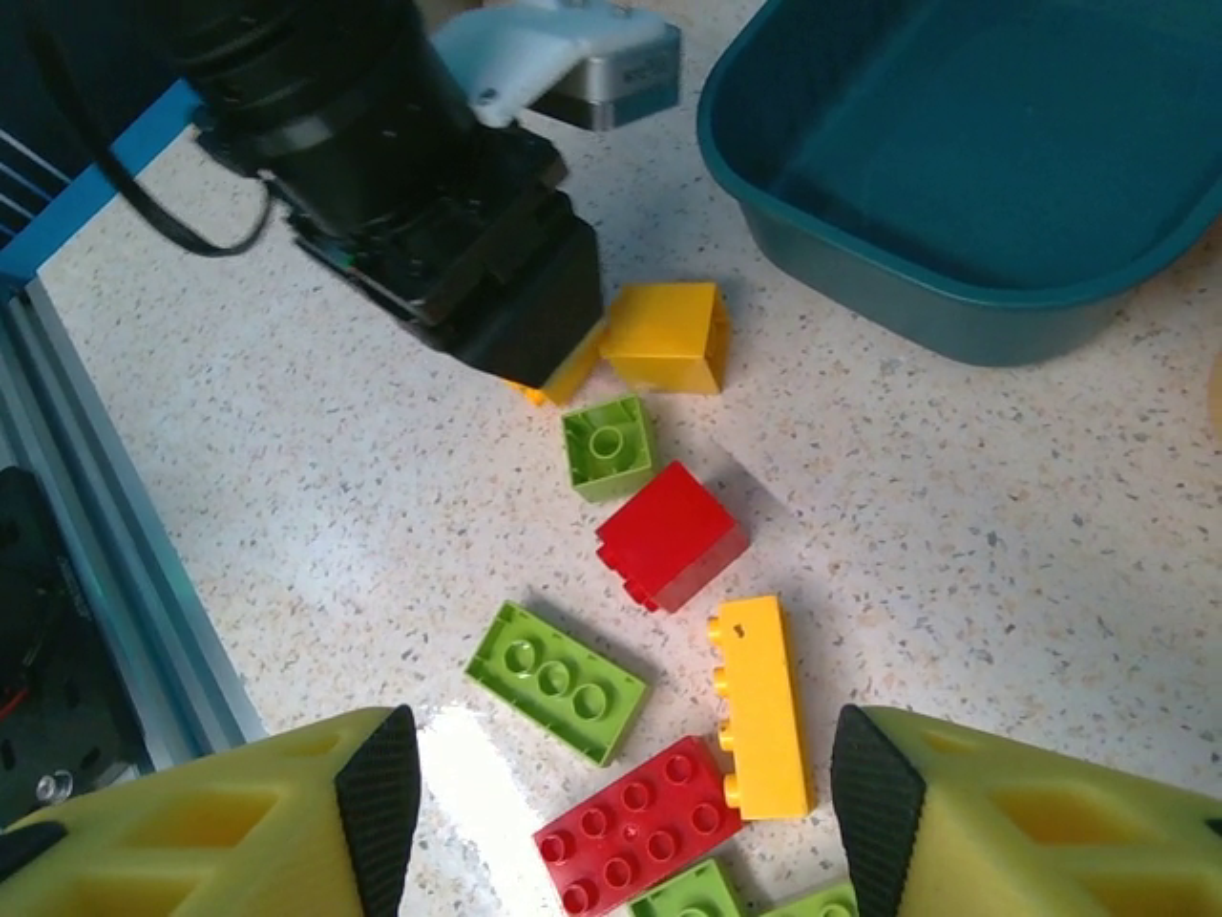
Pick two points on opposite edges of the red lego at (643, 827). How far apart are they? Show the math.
Actual span ≈ 6.4 cm
Edges: (554, 885), (721, 778)
Span in the image = √((721 − 554)² + (885 − 778)²) = 198 px
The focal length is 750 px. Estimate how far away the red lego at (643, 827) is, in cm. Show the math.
Distance from the camera = focal length × actual span / span in the image = 750 × 6.4 / 198 = 24.2 cm
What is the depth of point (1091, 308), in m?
0.204
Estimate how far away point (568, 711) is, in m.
0.263
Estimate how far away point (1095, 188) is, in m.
0.272
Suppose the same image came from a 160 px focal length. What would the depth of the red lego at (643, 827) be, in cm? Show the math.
Distance from the camera = focal length × actual span / span in the image = 160 × 6.4 / 198 = 5.2 cm
